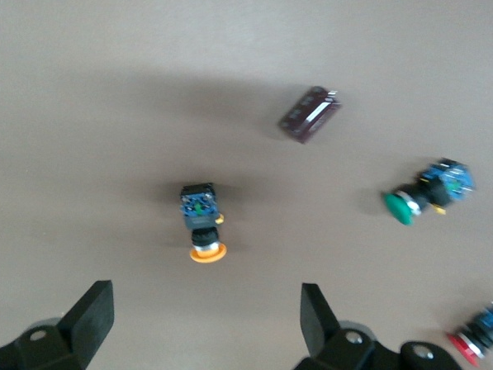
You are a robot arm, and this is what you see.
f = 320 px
How far laterally do the gripper fingers have to travel to be aligned with the red-capped button seen at column 476, row 337?
A: right 318 mm B: left 318 mm
=> A: right 318 mm
how far do the fingers have to go forward to get to the red-capped button seen at column 476, row 337
A: 550 mm B: 890 mm C: 210 mm D: 340 mm
=> C: 210 mm
